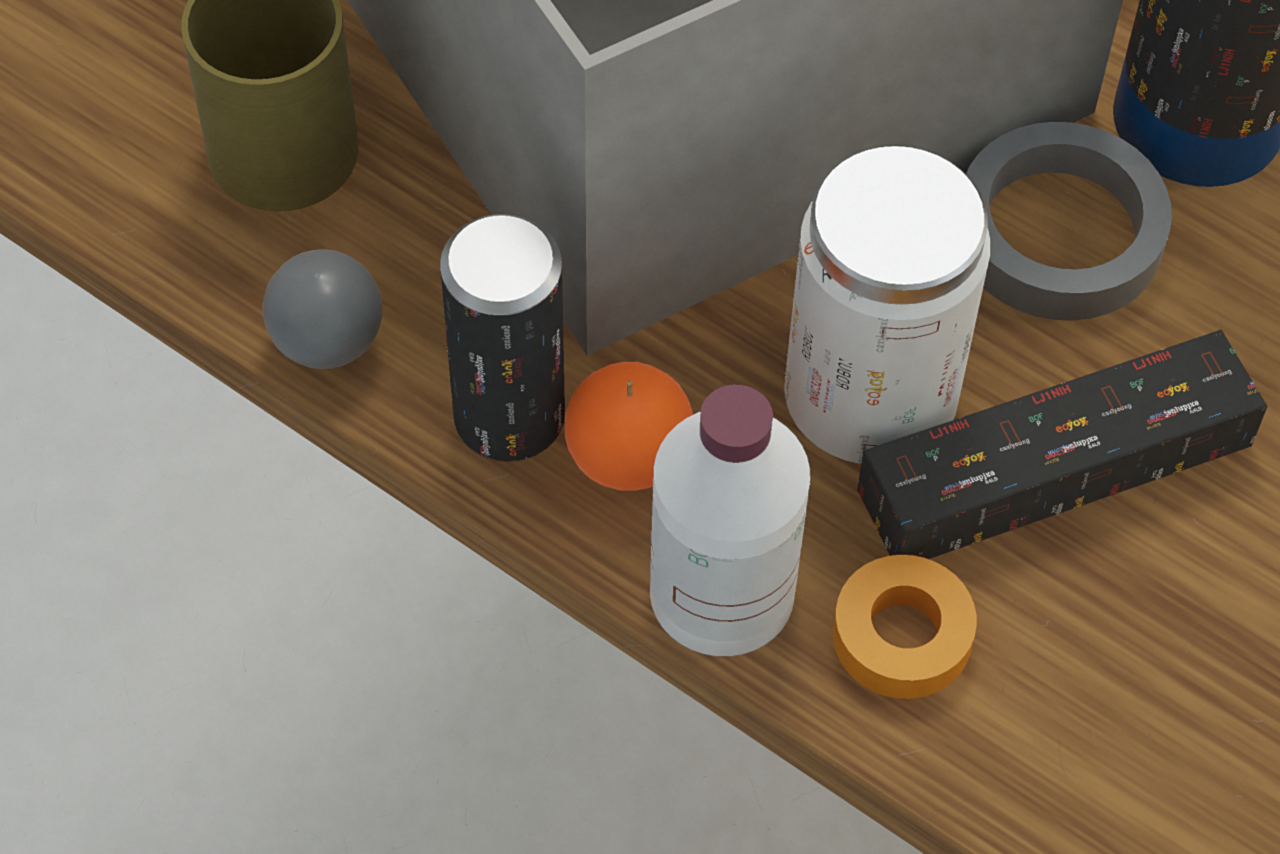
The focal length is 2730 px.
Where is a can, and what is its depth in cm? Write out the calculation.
Pixel: (504, 336)
Edges: (447, 339), (562, 336)
Apparent size = sqrt((562 - 447)**2 + (339 - 336)**2) = 115 px
Physical size ~ 5.1 cm
Depth = focal length * physical size / apparent size = 2730 * 5.1 / 115 = 121.1 cm
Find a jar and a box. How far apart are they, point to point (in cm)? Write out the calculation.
Jar: pixel (884, 299), depth ~ 117.1 cm
Box: pixel (1060, 448), depth ~ 125.2 cm
Difference in the image plane ~ 10.9 cm
Depth difference = 125.2 - 117.1 = 8.1 cm
Total distance = sqrt(difference in the image plane**2 + depth difference**2) = sqrt(10.9**2 + 8.1**2) = 13.6 cm
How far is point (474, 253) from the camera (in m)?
1.188
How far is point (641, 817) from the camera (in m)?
2.163
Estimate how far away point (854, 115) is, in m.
1.276
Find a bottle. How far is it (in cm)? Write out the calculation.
Pixel: (727, 524)
Edges: (652, 517), (803, 523)
Apparent size = sqrt((803 - 652)**2 + (523 - 517)**2) = 151 px
Physical size ~ 6.5 cm
Depth = focal length * physical size / apparent size = 2730 * 6.5 / 151 = 117.5 cm
